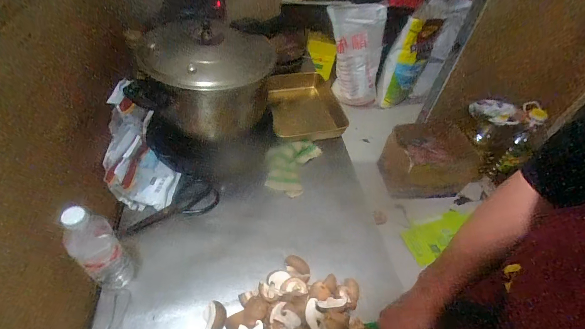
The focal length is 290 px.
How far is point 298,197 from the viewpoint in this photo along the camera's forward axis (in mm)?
789

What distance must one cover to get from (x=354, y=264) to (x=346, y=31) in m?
1.703

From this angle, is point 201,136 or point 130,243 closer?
point 130,243

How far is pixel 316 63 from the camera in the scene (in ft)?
7.751

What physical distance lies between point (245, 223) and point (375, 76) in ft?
6.565

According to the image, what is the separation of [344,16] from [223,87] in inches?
78.38

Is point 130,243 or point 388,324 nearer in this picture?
point 388,324

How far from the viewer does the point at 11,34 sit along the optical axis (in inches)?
20.12

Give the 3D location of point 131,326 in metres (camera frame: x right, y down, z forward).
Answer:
(-0.297, 0.300, 0.536)

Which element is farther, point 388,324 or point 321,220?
point 321,220

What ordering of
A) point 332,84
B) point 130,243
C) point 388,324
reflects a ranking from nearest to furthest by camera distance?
point 388,324, point 130,243, point 332,84

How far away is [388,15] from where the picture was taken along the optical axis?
79.21 inches

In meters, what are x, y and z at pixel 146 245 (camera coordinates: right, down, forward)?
(-0.329, 0.182, 0.653)

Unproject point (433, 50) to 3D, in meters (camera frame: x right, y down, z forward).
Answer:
(1.131, -0.912, 2.323)

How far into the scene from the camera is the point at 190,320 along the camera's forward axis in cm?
55.9

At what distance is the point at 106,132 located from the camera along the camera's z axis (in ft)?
2.250

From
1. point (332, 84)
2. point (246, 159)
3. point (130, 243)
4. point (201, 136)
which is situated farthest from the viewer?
point (332, 84)

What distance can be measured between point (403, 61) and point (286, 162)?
178.8cm

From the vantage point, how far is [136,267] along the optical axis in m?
0.606

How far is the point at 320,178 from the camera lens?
0.846 metres

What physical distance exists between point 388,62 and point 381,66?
5.92 inches

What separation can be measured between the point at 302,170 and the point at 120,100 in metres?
0.492

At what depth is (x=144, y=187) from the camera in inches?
27.08
